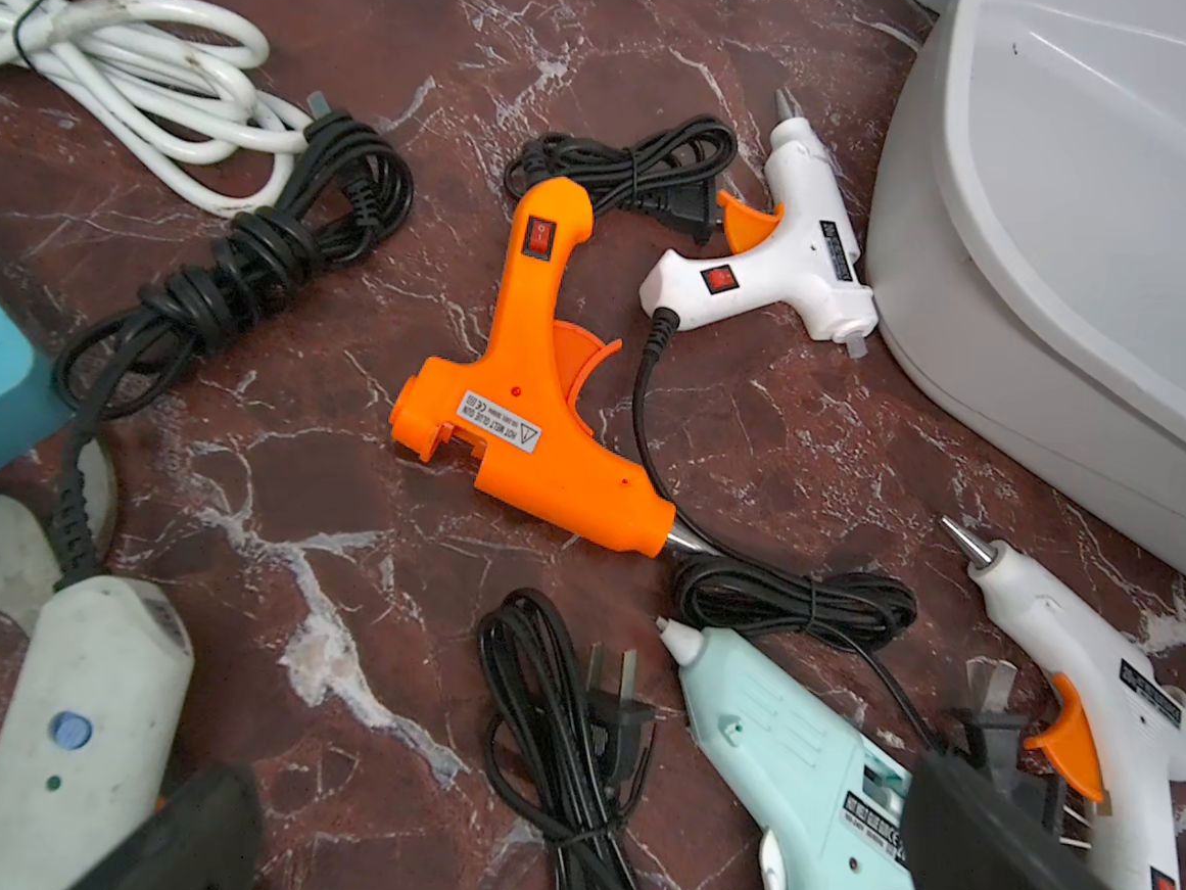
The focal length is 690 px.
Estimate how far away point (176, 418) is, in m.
0.228
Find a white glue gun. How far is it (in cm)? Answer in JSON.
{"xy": [797, 252], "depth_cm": 29.4}
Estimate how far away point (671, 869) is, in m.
0.220
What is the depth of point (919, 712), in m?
0.262
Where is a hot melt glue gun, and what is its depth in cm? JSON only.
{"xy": [817, 784], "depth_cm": 21.6}
